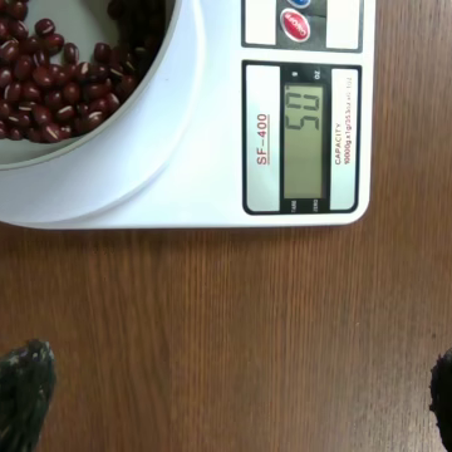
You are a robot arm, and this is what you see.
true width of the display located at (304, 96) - 2 cm
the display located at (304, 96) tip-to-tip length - 5 cm
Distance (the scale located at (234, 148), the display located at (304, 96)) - 4 cm
